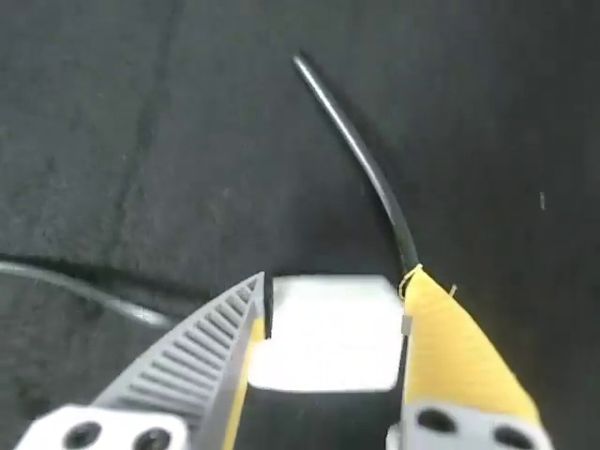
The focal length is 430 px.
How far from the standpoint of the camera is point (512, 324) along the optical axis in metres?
0.166

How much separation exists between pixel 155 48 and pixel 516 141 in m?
0.127

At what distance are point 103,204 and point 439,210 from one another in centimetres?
11.7

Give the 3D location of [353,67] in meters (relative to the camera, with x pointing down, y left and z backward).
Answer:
(-0.051, -0.021, -0.143)

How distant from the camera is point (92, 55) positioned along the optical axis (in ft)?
0.431

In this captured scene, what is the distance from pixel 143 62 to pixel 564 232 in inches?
6.26

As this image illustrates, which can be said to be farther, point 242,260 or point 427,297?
point 242,260

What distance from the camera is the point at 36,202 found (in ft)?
0.461

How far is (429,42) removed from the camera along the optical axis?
146 millimetres

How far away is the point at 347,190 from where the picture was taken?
149 mm

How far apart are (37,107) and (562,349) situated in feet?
0.689

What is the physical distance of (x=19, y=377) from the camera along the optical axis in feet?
0.498

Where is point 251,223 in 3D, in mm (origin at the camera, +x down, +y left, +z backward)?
(1, 13, -148)

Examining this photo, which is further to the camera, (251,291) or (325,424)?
(325,424)

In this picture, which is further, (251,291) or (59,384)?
(59,384)

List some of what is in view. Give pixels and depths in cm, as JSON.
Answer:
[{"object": "white outlet socket", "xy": [328, 328], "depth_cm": 13.7}]

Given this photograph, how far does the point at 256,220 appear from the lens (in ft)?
0.485

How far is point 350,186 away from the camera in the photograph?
5.83 inches
